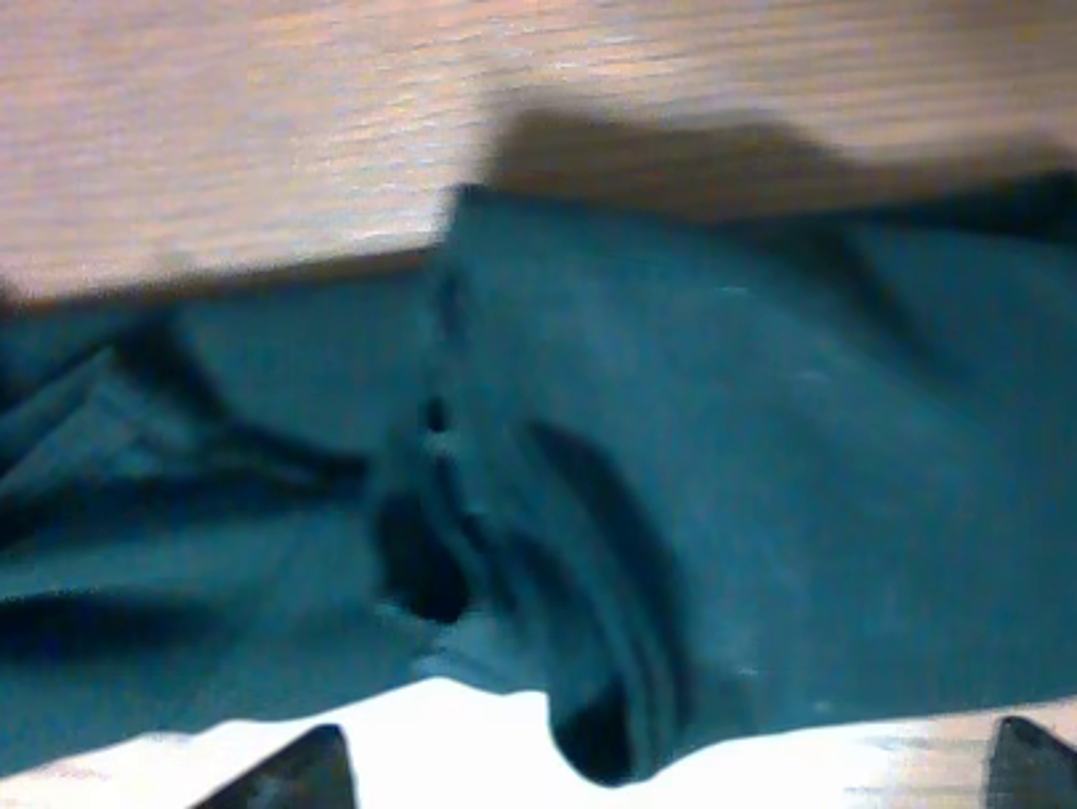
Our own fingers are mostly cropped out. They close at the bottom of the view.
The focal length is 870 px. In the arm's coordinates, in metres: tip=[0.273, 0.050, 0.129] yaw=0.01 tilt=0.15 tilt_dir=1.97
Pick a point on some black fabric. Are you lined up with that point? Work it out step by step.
Black fabric: pixel (706, 477)
Where the gripper would land: (694, 495)
Offset right in the picture ≈ 0.002 m
Offset up in the picture ≈ 0.004 m
Picture right, in the arm's axes = (cos(yaw), sin(yaw)) = (cos(0.01), sin(0.01)) = (1.000, 0.010)
Picture up, in the arm's axes = (-sin(yaw), cos(yaw)) = (-0.010, 1.000)
Move = offset right × picture right + offset up × picture up = 0.002 × (1.000, 0.010) + 0.004 × (-0.010, 1.000) = (0.002, 0.004) m
New position = tip + move = (0.273, 0.050) + (0.002, 0.004) = (0.275, 0.054) m
Distance to move = √(0.002² + 0.004²) = 0.004 m
Lined up (within 0.02 m)? 0.004 < 0.02, so yes
